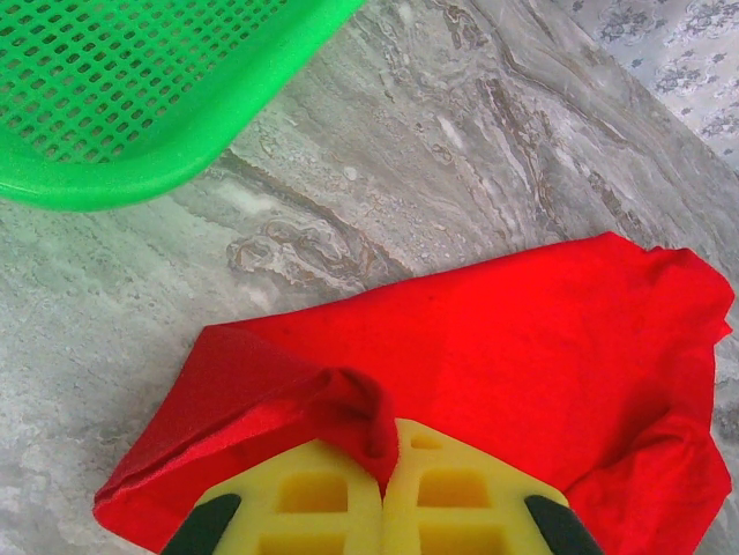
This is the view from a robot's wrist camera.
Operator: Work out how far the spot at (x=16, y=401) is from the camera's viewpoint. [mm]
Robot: 206mm
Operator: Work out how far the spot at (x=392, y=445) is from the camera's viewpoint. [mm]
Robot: 76mm
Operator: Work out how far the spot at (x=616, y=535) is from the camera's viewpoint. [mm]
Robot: 367mm
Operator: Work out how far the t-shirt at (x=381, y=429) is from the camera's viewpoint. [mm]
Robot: 78mm
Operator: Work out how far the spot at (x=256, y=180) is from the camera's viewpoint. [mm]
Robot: 288mm
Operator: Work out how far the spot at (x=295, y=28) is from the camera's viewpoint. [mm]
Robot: 208mm
